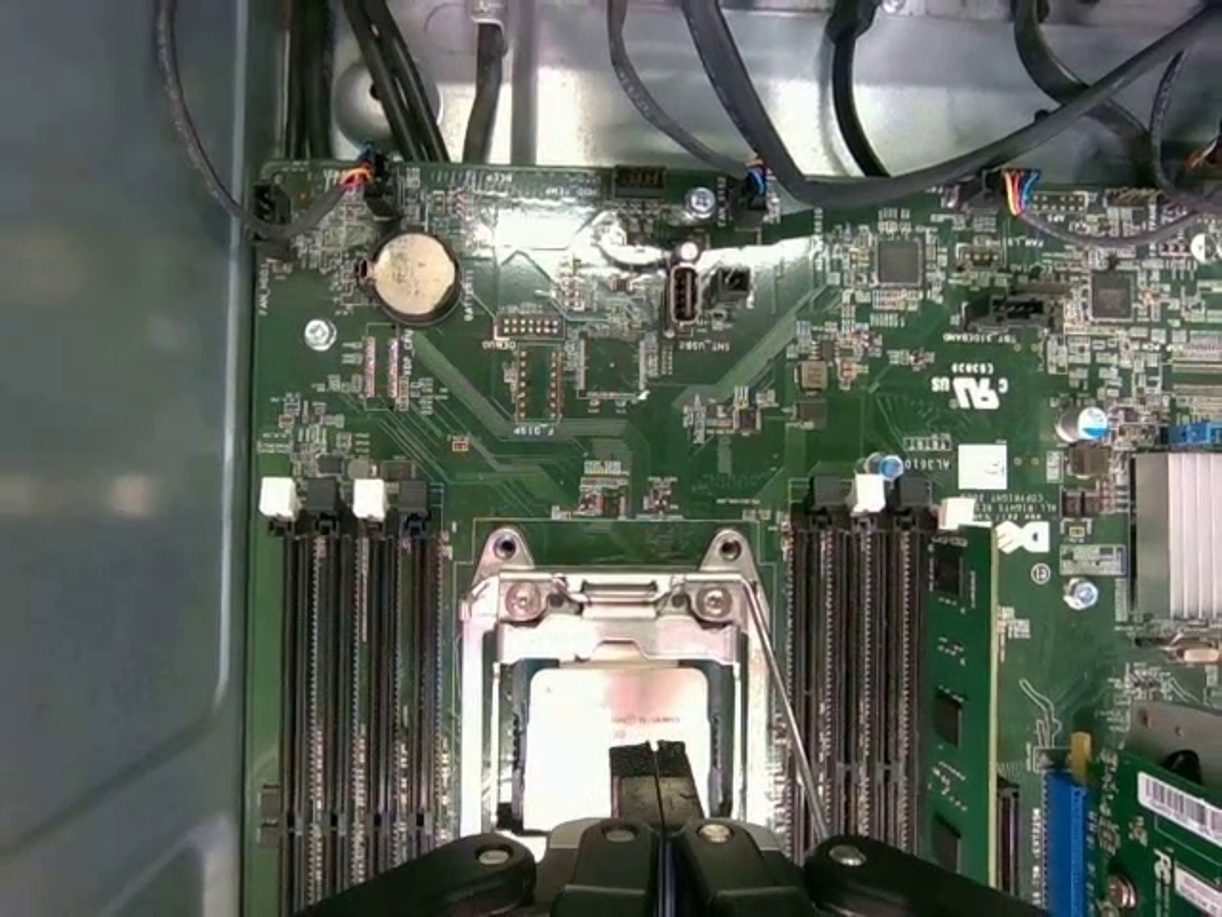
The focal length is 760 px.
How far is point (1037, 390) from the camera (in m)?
0.196
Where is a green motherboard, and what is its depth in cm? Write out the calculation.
Location: (871, 428)
Edge pixels: (252, 539), (1137, 539)
Size in pixels = 1137 - 252 = 885 px
True size ≈ 22.5 cm
Depth = focal length * true size / size in pixels = 760 * 22.5 / 885 = 19.3 cm
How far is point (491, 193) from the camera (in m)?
0.190
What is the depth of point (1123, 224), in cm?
19.9
